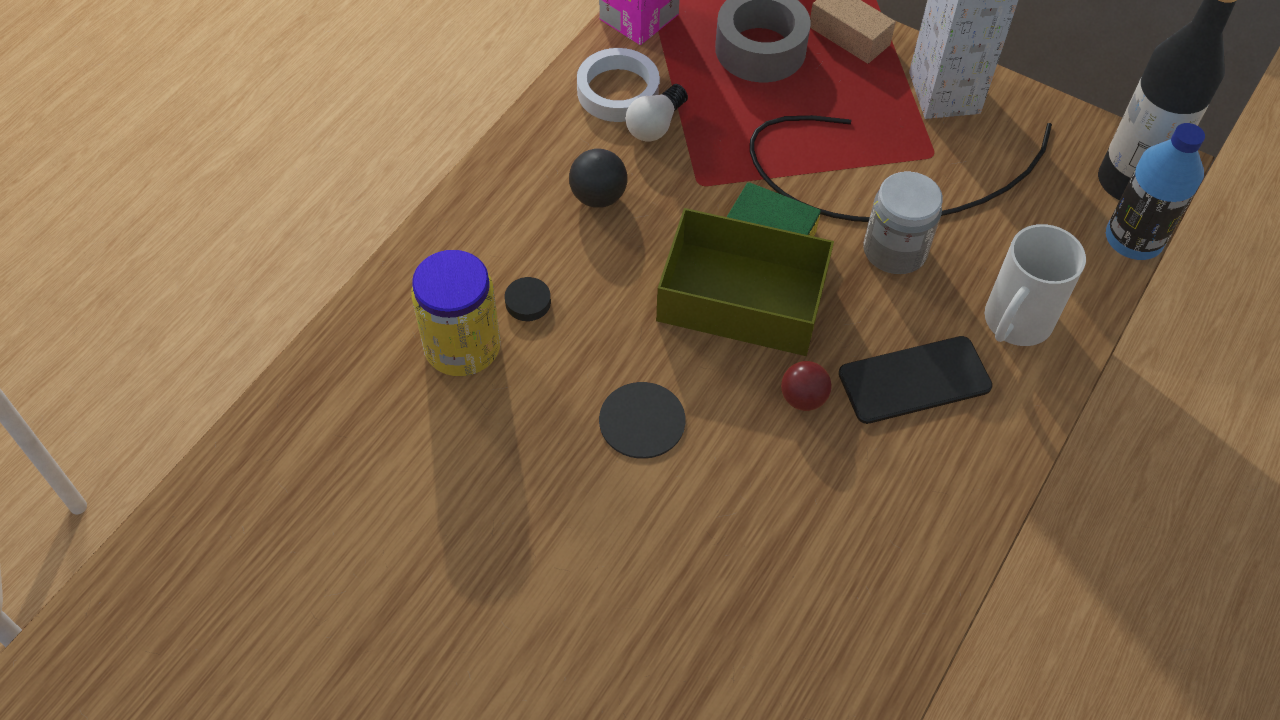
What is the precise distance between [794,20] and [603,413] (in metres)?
0.584

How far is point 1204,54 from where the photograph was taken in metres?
1.352

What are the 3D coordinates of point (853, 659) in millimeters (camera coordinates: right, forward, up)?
(199, 1229, -279)

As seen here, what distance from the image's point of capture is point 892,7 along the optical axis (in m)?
2.062

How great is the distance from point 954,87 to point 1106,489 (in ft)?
3.190

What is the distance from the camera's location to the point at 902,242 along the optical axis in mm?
1416

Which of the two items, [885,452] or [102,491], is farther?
[102,491]

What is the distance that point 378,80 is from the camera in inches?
107.62

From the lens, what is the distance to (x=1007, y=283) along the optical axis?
136.6cm

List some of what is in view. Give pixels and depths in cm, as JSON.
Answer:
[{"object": "phone", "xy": [914, 379], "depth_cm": 138.7}]

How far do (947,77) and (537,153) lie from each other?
488mm

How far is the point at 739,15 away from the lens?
5.390 feet

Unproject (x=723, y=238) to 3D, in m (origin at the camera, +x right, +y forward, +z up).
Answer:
(0.092, 1.460, 0.135)

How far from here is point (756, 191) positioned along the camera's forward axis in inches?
58.38

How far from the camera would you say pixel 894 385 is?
1382mm

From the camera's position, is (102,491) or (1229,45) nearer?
(1229,45)

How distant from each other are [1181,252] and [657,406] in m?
1.557

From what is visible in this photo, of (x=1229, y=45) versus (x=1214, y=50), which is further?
(x=1229, y=45)
